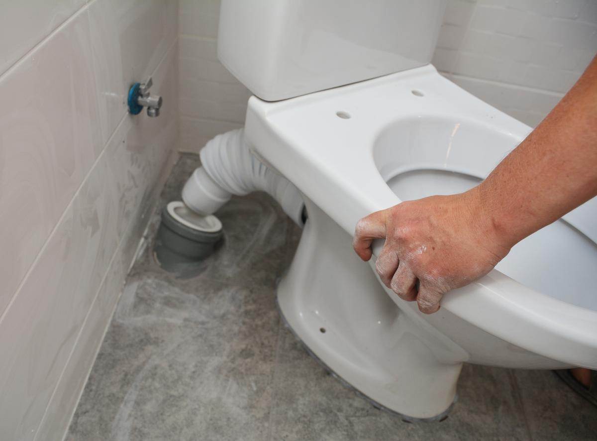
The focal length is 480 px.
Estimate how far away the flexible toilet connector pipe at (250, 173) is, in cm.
82.9
